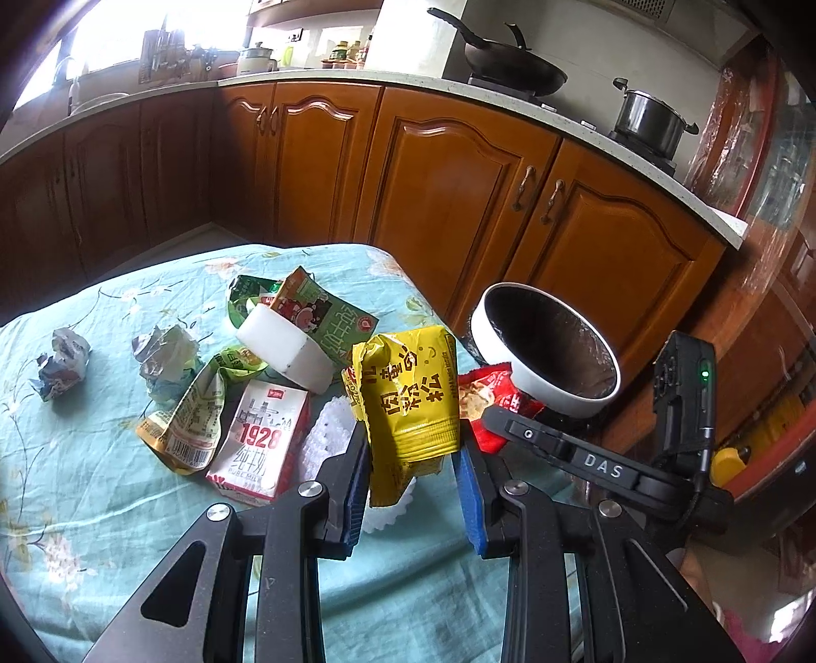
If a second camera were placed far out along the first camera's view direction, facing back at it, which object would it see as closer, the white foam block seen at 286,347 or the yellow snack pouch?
The white foam block
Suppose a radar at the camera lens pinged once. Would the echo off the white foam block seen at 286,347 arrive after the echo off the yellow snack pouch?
Yes
